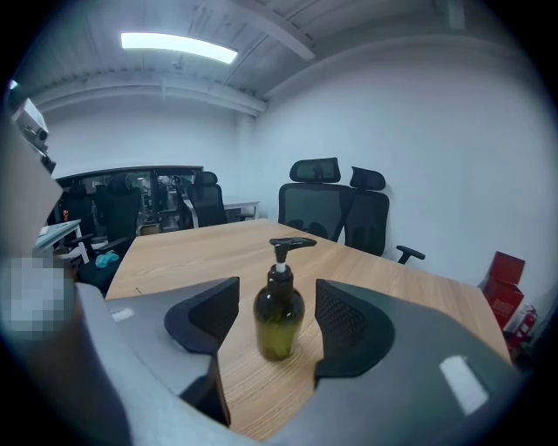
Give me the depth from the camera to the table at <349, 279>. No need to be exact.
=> approx. 12 inches
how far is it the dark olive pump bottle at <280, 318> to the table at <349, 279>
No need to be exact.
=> approx. 11 inches
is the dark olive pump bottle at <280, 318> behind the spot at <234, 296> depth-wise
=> yep
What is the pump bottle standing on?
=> The pump bottle is standing on the wooden table.
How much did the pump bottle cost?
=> Can't tell from the photo.
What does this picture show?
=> A gripper's two jaws are on either side of a pump bottle on a wooden table, in an office-like room with black chairs and white walls.
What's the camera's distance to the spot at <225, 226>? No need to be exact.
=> approx. 27 inches
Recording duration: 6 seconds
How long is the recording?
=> The recording is 6 seconds long.
